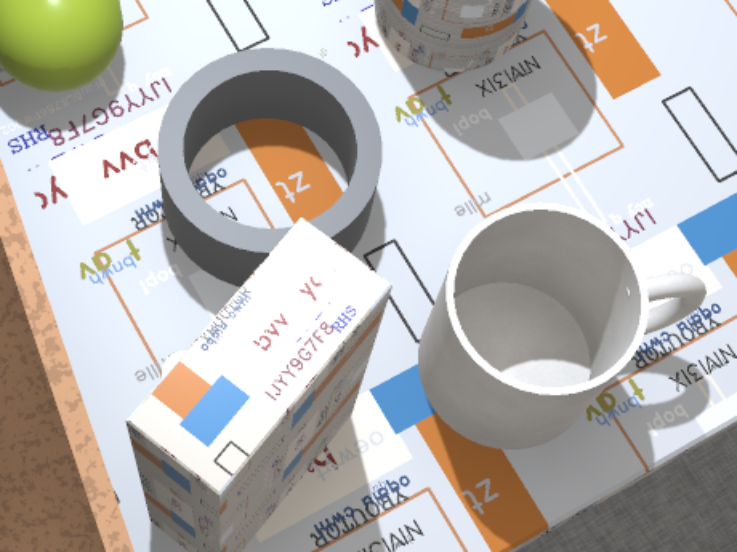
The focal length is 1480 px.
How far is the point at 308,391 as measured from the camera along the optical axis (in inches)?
19.19

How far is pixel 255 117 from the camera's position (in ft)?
2.302

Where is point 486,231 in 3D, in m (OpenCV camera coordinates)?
(0.047, -0.018, 0.602)

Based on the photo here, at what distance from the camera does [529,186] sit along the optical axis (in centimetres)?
70.4

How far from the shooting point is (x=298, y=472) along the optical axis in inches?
24.54

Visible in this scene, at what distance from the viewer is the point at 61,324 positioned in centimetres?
66.0

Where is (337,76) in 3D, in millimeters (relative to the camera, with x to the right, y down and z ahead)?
(-14, -89, 661)

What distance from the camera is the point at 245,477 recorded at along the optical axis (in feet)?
1.616

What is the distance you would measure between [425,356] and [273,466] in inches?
5.11

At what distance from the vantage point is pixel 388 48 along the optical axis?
723 mm

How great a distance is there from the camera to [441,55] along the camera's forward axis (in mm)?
700
